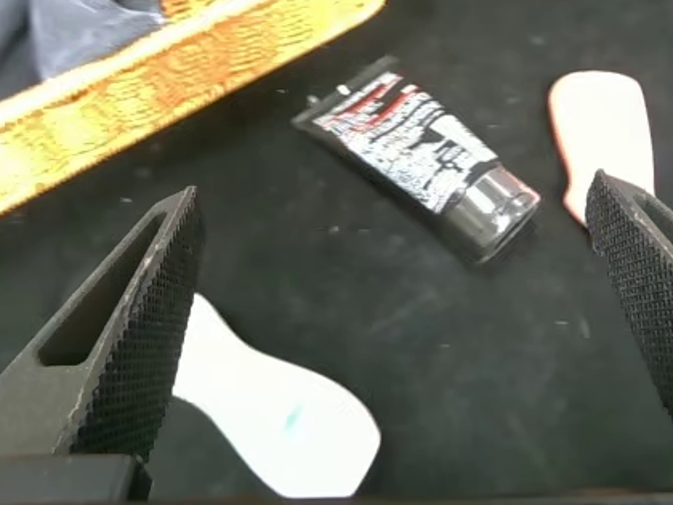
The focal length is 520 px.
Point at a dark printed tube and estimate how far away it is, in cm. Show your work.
Pixel: (380, 121)
Opposite edges: (395, 186), (458, 120)
Size in pixels = sqrt((458 - 395)^2 + (186 - 120)^2) = 91 px
True size ≈ 4.9 cm
Depth = focal length * true size / size in pixels = 520 * 4.9 / 91 = 28.0 cm
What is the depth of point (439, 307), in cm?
26.8
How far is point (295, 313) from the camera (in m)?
0.257
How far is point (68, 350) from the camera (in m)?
0.078
